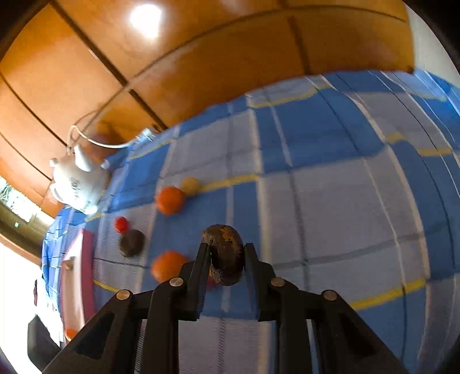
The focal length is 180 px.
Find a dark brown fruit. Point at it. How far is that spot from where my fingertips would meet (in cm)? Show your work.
Where the fingertips would meet: at (227, 249), depth ≈ 12.9 cm
Dark brown fruit: at (224, 253), depth ≈ 12.1 cm
Ahead = object depth - fingertip depth = 12.1 - 12.9 = -0.8 cm
Right of the fingertips ≈ -0.2 cm
Down from the fingertips ≈ 0.1 cm
Total distance = √(ahead² + right² + down²) = √((-0.8)² + (-0.2)² + 0.1²) = 0.8 cm
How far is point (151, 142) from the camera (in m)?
0.405
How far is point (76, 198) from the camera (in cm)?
34.1
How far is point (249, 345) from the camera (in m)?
0.119
